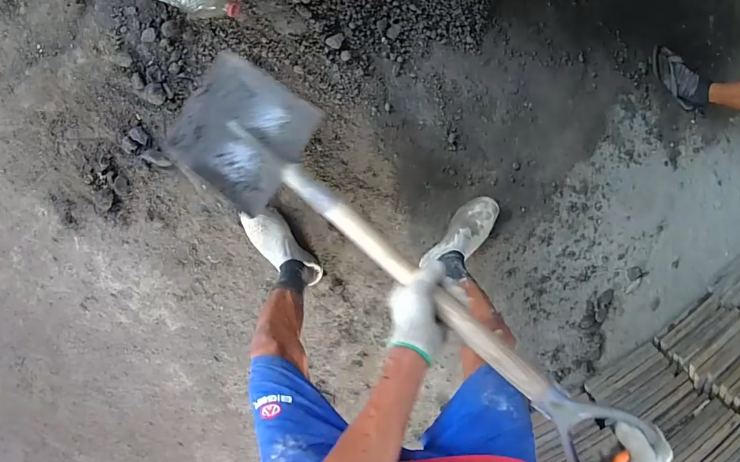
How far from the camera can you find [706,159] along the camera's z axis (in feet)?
3.721

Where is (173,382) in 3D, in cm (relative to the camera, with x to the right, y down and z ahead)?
(-60.1, 47.6, 114.3)

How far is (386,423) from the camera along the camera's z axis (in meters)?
0.434

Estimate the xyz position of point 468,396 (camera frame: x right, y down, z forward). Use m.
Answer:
(0.149, 0.255, 0.602)

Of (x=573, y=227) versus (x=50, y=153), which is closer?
(x=50, y=153)

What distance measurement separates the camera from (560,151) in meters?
1.051

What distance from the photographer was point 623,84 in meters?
1.010

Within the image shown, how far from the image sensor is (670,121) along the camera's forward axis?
1075mm

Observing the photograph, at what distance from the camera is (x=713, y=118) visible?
110.5 cm

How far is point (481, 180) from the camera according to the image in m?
1.048

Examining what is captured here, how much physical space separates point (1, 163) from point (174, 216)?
56.5 cm

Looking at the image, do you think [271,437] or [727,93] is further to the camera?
[727,93]

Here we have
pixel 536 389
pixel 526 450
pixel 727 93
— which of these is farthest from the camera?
pixel 727 93

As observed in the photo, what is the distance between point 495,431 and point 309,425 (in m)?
0.259

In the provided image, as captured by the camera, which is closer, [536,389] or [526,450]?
[536,389]

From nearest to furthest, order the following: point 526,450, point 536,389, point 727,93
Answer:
point 536,389 < point 526,450 < point 727,93

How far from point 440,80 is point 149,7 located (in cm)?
71.1

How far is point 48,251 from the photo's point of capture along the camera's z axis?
0.923m

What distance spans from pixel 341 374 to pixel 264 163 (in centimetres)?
73.5

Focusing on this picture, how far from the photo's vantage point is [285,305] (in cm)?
75.8

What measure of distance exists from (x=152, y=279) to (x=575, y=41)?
4.263 ft

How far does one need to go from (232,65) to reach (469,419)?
727mm

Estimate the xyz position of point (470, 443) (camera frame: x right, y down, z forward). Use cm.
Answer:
(13.8, 29.9, 52.5)
